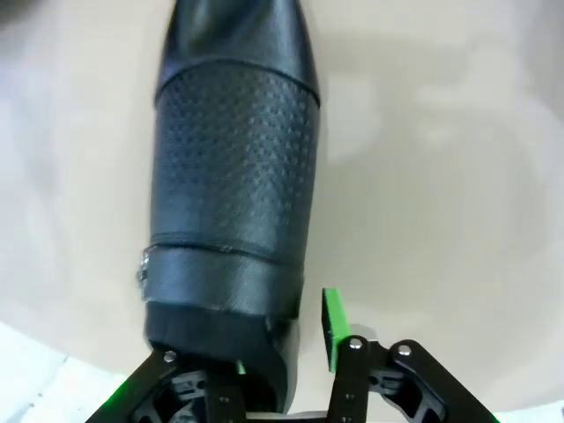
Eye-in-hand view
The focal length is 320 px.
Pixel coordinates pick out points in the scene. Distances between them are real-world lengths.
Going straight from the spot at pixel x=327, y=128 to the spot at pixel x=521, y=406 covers 0.336 meters.
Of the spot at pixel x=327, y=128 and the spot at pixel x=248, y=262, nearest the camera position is the spot at pixel x=248, y=262.
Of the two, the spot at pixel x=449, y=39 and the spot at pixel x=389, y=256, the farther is the spot at pixel x=389, y=256.
